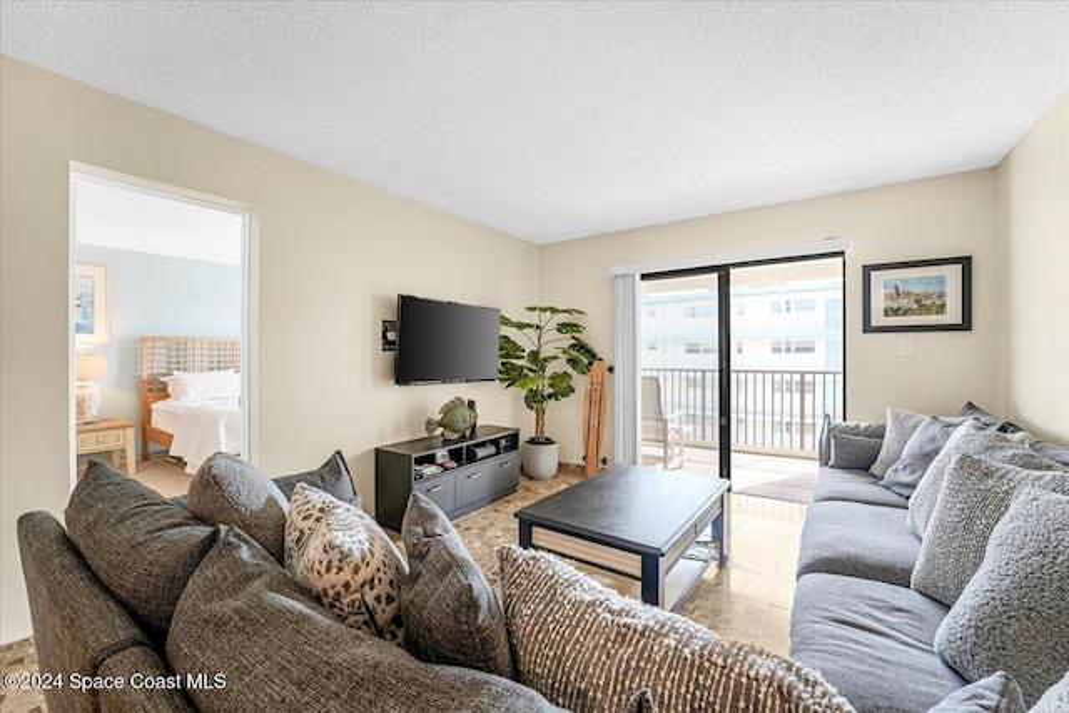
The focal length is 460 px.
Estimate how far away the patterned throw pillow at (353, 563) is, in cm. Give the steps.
Endpoints: (298, 483), (399, 644)
Actual span: about 36.3 cm
Span in the image = sqrt((399 - 298)^2 + (644 - 483)^2) = 190 px
Distance = focal length * actual span / span in the image = 460 * 36.3 / 190 = 87.9 cm
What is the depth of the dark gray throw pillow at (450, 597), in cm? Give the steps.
Endpoints: (419, 493), (452, 666)
Actual span: about 26.4 cm
Span in the image = sqrt((452 - 419)^2 + (666 - 493)^2) = 176 px
Distance = focal length * actual span / span in the image = 460 * 26.4 / 176 = 69.0 cm
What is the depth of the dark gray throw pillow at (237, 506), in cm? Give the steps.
Endpoints: (194, 474), (285, 525)
Actual span: about 25.9 cm
Span in the image = sqrt((285 - 194)^2 + (525 - 474)^2) = 104 px
Distance = focal length * actual span / span in the image = 460 * 25.9 / 104 = 114.6 cm
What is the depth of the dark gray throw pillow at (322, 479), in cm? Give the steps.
Endpoints: (272, 480), (353, 480)
Actual span: about 27.5 cm
Span in the image = 353 - 272 = 81 px
Distance = focal length * actual span / span in the image = 460 * 27.5 / 81 = 156.2 cm
